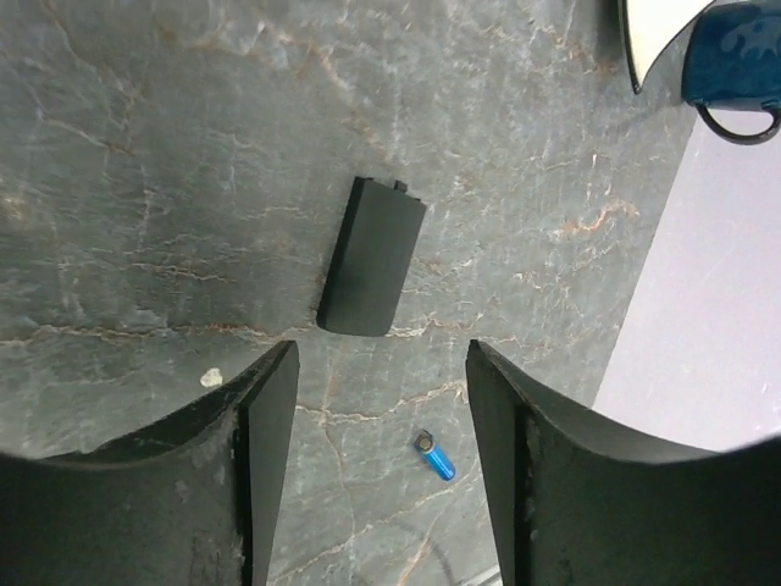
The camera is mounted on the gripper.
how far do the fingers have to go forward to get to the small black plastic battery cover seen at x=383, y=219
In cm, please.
5.2 centimeters
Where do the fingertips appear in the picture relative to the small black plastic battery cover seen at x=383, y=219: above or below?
below
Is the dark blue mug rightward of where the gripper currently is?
yes
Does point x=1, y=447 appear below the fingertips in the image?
yes
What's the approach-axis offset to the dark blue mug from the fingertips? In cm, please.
31.4 centimeters
